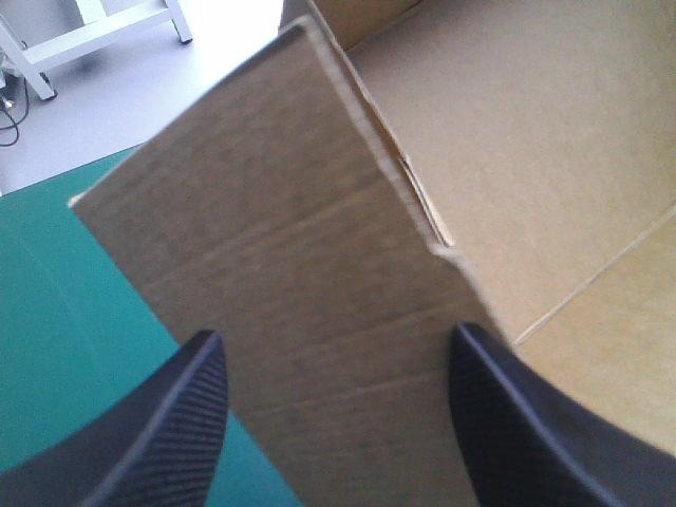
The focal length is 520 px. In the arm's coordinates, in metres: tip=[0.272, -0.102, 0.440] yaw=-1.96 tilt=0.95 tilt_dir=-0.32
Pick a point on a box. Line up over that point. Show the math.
Box: pixel (317, 243)
Spot straight below the gripper: (349, 390)
Gap right in the picture ≈ -0.003 m
Gap up in the picture ≈ 0.025 m
Picture right, in the arm's axes = (cos(yaw), sin(yaw)) = (cos(-1.96), sin(-1.96)) = (-0.379, -0.925)
Picture up, in the arm's axes = (-sin(yaw), cos(yaw)) = (0.925, -0.379)
Move = gap right × picture right + gap up × picture up = -0.003 × (-0.379, -0.925) + 0.025 × (0.925, -0.379) = (0.024, -0.007) m
Target = tip + move = (0.272, -0.102) + (0.024, -0.007) = (0.296, -0.109) m
Length of the move = √(0.024² + (-0.007)²) = 0.025 m
Lined up to begin with (within 0.02 m)? 0.025 ≥ 0.02, so no
